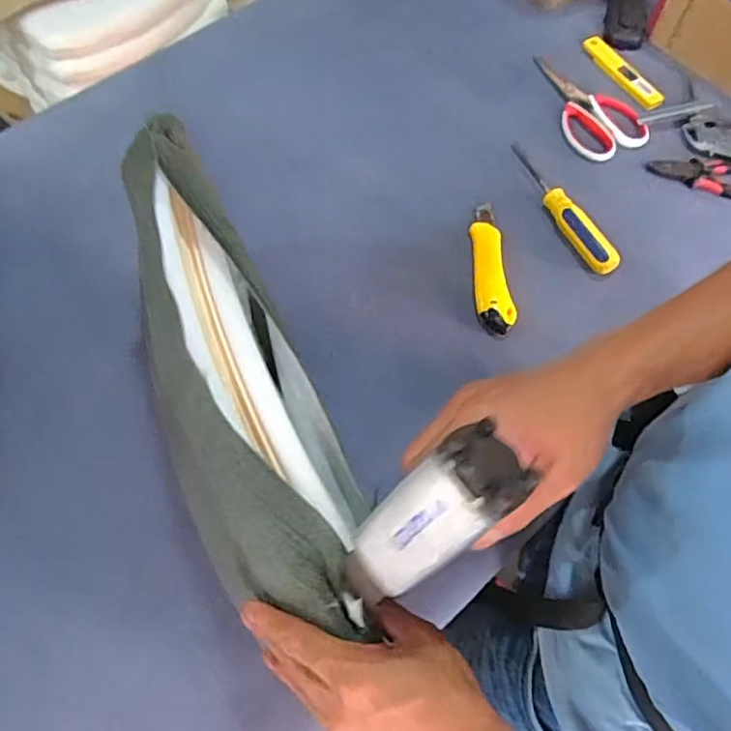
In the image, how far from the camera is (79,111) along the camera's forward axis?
77.9 centimetres

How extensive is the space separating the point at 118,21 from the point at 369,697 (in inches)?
57.30

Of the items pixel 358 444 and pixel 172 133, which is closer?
pixel 172 133

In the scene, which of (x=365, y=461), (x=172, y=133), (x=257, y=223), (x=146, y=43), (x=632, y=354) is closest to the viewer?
(x=632, y=354)

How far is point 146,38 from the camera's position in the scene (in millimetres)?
1328

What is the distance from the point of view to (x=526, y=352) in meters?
0.618

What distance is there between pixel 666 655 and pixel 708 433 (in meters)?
0.131

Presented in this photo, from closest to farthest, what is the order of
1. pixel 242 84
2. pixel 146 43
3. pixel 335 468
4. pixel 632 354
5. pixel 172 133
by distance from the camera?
pixel 632 354 < pixel 335 468 < pixel 172 133 < pixel 242 84 < pixel 146 43

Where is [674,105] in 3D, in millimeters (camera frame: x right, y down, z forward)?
(390, -328, 755)

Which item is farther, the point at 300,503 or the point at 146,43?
the point at 146,43

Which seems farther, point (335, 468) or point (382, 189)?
point (382, 189)

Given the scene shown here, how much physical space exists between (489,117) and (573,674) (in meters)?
0.625

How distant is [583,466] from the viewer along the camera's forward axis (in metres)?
0.316

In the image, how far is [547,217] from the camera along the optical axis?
697mm

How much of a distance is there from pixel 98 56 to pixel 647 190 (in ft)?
3.829

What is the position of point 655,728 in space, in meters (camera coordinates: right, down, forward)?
(0.195, 0.244, 0.402)

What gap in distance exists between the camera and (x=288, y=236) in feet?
2.153

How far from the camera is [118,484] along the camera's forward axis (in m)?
0.567

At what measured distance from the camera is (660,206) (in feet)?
2.293

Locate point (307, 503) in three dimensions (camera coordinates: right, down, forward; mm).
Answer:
(-34, 80, 347)

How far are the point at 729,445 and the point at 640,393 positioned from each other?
0.049 m

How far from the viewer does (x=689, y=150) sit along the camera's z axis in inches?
28.77

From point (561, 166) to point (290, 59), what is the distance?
14.66 inches
